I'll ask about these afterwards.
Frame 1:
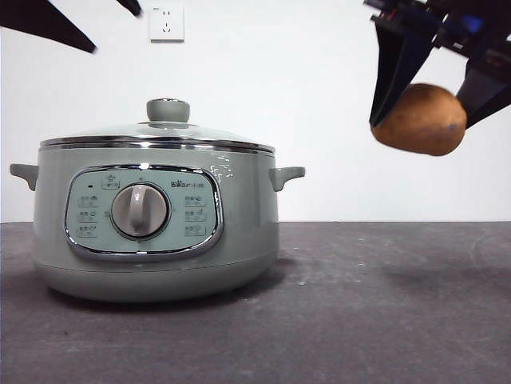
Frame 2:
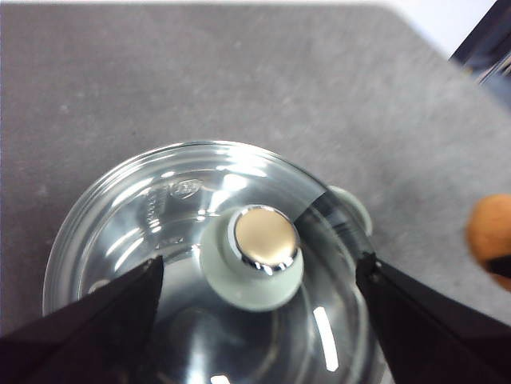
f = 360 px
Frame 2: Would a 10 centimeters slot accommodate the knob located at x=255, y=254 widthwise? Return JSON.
{"estimate": true}

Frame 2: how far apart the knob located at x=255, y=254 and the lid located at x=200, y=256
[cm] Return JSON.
{"estimate_cm": 4.2}

